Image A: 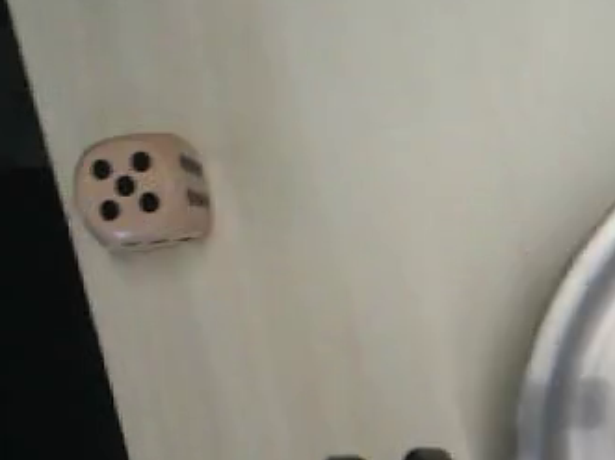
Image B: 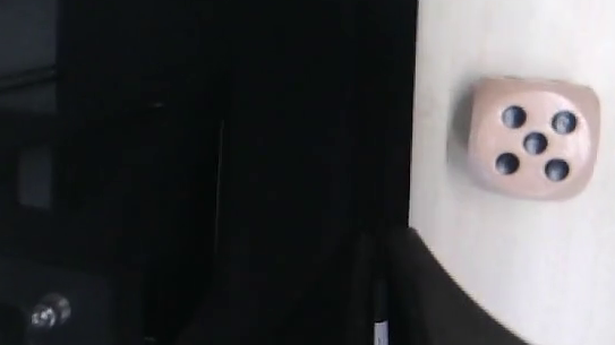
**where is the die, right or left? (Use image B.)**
Right

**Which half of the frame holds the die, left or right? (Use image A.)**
Left

